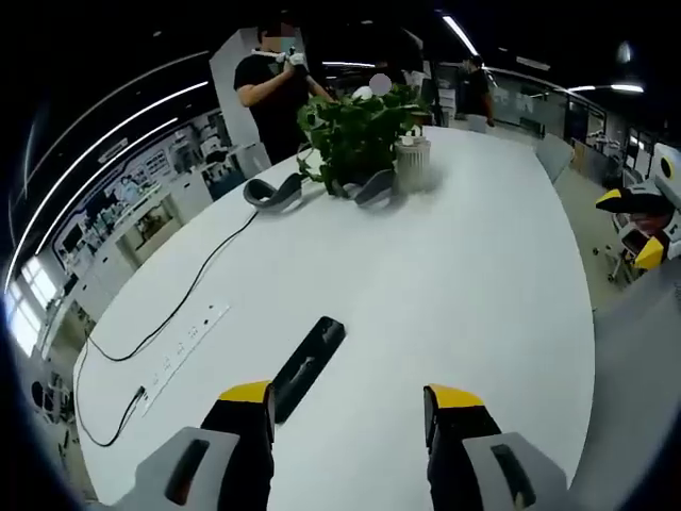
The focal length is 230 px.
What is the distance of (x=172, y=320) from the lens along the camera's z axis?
346mm

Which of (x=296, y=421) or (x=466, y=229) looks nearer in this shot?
(x=296, y=421)

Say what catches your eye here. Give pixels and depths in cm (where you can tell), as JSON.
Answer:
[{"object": "white power strip", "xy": [186, 351], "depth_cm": 29.1}, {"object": "potted plant", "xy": [367, 133], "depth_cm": 43.4}, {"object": "black cable", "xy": [179, 307]}, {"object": "person", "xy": [271, 91]}]

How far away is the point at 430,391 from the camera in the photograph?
0.303 ft

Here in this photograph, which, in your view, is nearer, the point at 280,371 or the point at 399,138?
the point at 280,371

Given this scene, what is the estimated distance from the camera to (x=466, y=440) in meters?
0.055

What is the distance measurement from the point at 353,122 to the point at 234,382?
54.0 cm

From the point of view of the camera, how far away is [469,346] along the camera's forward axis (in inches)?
9.36

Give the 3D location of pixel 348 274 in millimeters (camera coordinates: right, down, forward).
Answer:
(-5, 2, 358)

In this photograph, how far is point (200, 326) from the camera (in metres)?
0.328

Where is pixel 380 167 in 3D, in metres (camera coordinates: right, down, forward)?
(0.067, -0.246, 0.481)

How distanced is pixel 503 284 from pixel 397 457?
27.9 cm

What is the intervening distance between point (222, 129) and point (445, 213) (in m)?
3.740

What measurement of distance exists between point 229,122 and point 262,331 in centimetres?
333.9

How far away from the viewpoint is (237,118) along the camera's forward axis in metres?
2.145

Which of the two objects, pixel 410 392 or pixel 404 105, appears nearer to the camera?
pixel 410 392

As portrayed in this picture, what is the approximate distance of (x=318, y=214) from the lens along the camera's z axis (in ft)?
1.671

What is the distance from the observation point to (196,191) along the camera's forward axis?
180.7 cm
